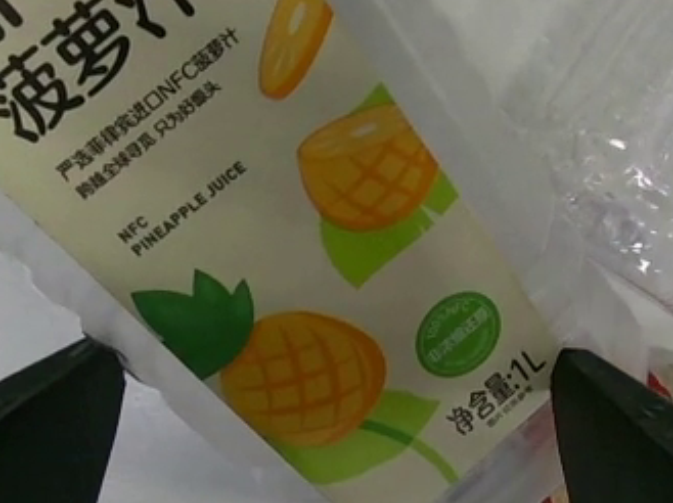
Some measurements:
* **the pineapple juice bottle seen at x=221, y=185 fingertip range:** 2 inches
